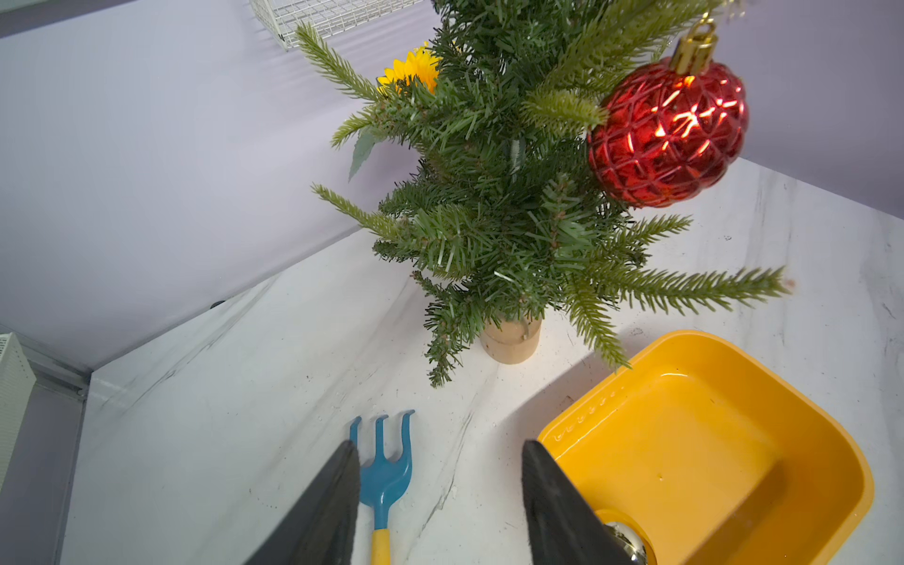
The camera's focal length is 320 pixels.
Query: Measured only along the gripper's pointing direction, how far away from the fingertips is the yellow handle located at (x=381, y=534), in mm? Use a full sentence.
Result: Along the gripper's pointing direction, the yellow handle located at (x=381, y=534) lies ahead of the fingertips by 103 mm.
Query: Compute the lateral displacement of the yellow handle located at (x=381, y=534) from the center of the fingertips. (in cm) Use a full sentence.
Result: The sideways correction needed to align the end effector with the yellow handle located at (x=381, y=534) is 6.0 cm left.
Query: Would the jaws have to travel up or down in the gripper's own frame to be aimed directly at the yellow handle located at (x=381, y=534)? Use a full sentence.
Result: In the gripper frame, pointing straight at the yellow handle located at (x=381, y=534) requires the gripper to move down.
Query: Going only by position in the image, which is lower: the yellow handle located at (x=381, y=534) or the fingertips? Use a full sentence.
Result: The yellow handle located at (x=381, y=534) is lower in the image.
